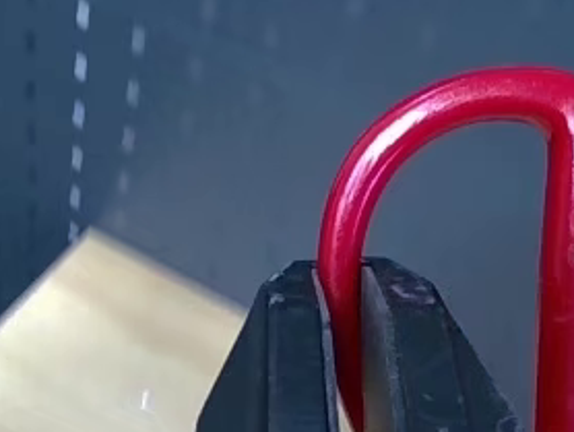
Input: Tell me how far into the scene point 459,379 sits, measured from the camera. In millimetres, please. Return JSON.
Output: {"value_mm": 89}
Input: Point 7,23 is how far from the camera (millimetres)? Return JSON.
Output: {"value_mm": 320}
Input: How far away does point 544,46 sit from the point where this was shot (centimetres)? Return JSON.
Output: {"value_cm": 23.4}
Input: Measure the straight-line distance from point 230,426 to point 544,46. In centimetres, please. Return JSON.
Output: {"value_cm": 18.3}
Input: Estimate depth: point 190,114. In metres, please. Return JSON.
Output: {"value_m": 0.306}
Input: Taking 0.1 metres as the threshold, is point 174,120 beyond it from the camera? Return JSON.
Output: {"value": true}
